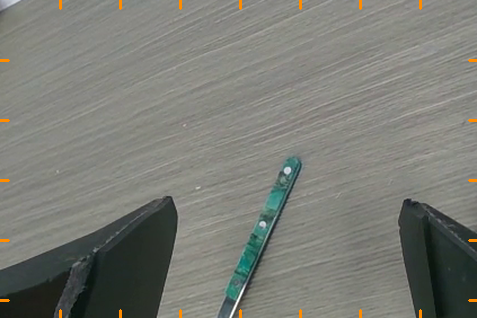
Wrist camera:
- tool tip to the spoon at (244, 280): 19.1 centimeters.
